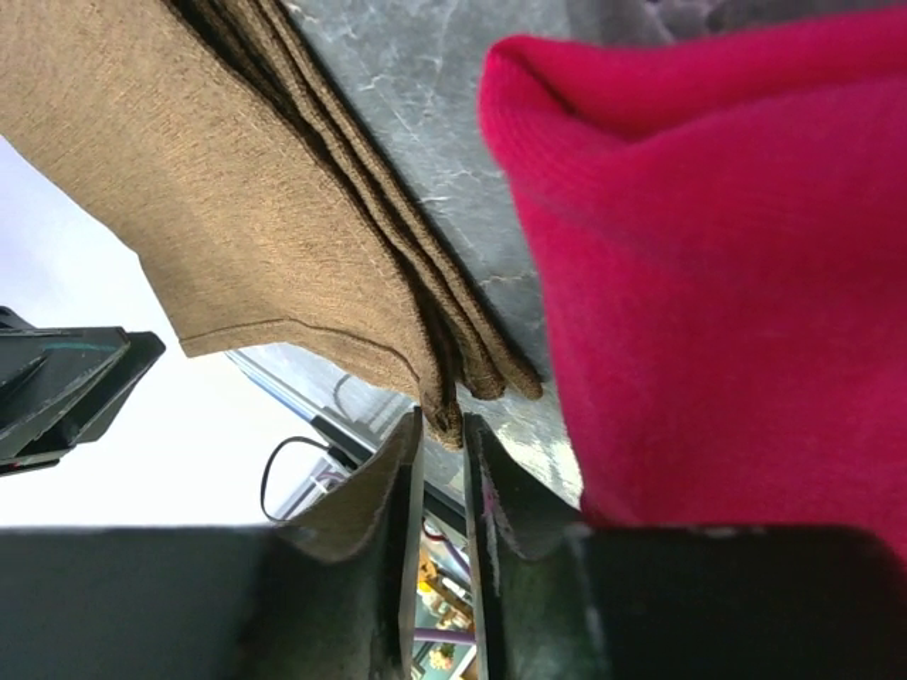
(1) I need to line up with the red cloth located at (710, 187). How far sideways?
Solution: 21 millimetres right to line up with the red cloth located at (710, 187).
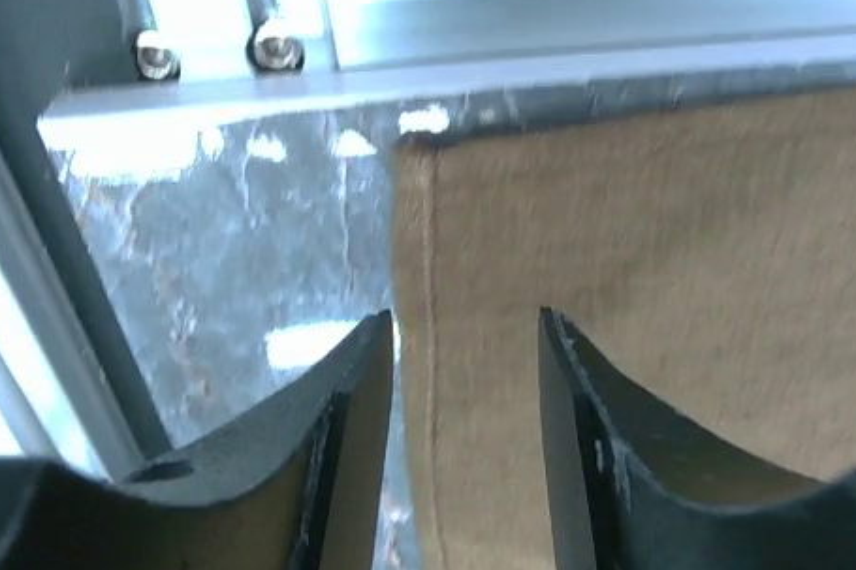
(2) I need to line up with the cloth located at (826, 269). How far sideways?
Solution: 98 millimetres right to line up with the cloth located at (826, 269).
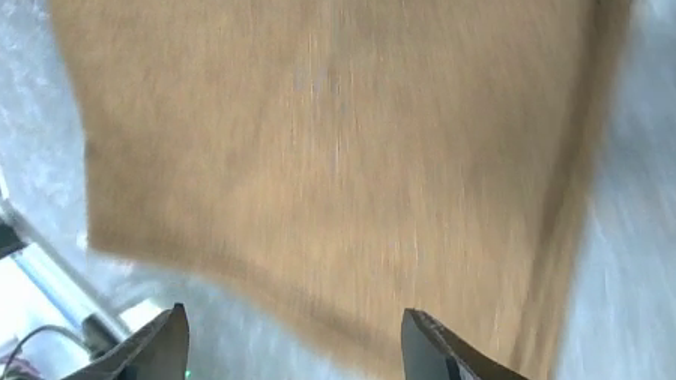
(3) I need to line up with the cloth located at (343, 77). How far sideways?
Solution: 16 millimetres right to line up with the cloth located at (343, 77).
